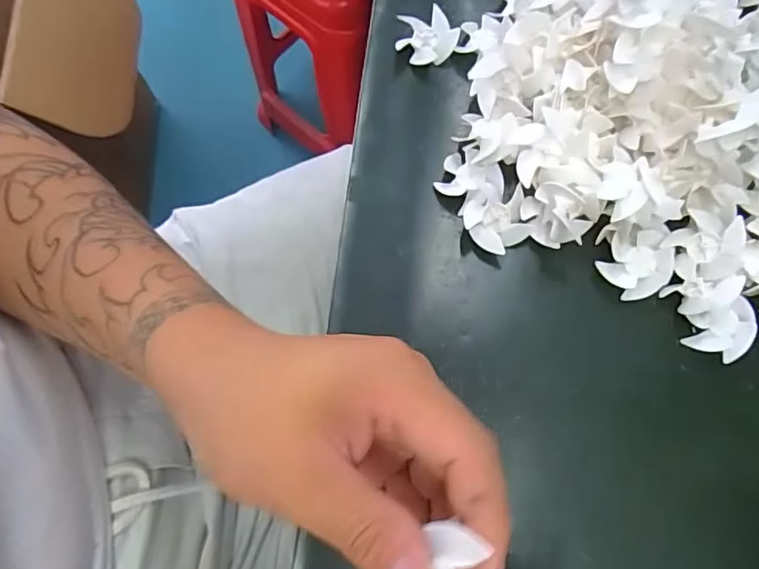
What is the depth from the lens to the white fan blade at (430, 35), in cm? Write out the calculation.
Edge pixels: (396, 41), (459, 41)
Real span parallel to the image plane ~ 4.3 cm
Span in pixels = 459 - 396 = 63 px
Focal length ~ 550 px
Depth = focal length * real span / span in pixels = 550 * 4.3 / 63 = 37.5 cm
